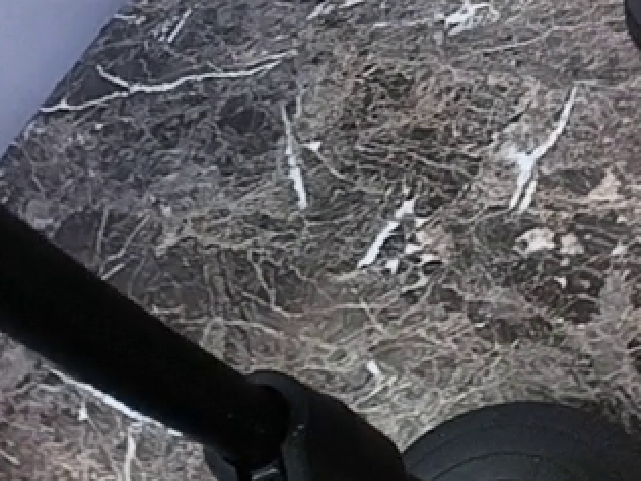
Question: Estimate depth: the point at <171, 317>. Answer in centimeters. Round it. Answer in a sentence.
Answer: The distance from the camera to the point at <171, 317> is 35 cm.

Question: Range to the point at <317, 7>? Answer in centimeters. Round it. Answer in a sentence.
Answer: The distance from the camera to the point at <317, 7> is 45 cm.

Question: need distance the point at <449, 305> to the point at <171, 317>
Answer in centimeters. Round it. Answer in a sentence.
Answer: The point at <449, 305> and the point at <171, 317> are 15 cm apart.

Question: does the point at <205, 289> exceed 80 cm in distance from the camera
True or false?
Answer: False

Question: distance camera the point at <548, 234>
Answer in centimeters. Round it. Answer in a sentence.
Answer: The camera sees the point at <548, 234> at a depth of 27 cm.

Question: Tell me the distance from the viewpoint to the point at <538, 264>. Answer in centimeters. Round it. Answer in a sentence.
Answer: In this image, the depth of the point at <538, 264> is roughly 26 cm.

